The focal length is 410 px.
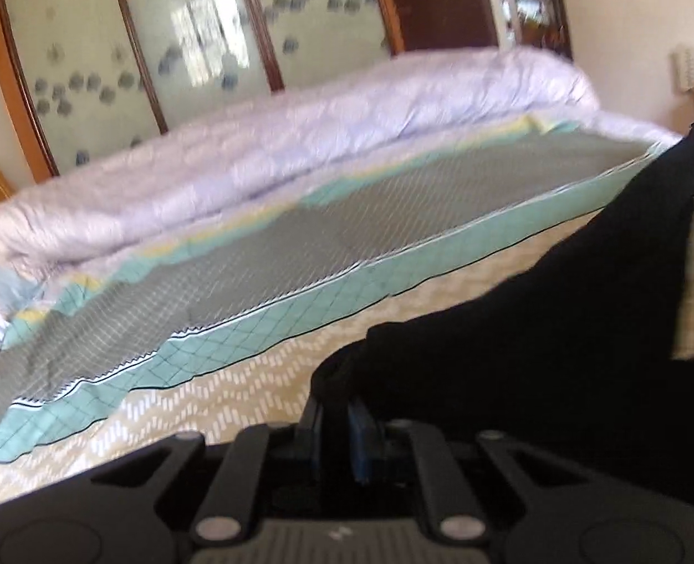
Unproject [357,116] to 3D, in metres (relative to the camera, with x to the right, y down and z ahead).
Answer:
(0.027, -0.415, 0.981)

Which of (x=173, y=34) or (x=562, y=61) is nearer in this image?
(x=562, y=61)

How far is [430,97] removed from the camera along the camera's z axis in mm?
1003

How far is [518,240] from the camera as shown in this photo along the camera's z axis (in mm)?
473

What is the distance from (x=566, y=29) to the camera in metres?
1.769

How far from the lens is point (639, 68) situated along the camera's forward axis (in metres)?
1.425

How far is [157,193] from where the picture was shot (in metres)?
0.892

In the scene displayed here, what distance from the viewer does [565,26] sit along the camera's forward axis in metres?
1.758

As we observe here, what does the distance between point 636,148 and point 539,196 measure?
31.0 centimetres

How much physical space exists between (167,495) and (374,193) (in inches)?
25.91

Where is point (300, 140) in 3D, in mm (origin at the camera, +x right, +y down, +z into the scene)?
(-109, -342, 954)

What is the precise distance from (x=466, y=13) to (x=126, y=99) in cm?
222.1

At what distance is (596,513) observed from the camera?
0.179 ft

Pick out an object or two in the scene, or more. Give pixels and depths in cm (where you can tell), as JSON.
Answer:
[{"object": "black pants", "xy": [552, 327]}, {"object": "wardrobe", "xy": [164, 39], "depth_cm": 174.3}, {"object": "rolled white quilt", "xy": [275, 150], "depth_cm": 94.1}, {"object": "bed sheet", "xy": [275, 272], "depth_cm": 54.0}]

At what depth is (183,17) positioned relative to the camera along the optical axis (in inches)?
67.80

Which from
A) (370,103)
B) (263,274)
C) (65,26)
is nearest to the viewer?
(263,274)

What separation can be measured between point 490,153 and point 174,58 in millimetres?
1839
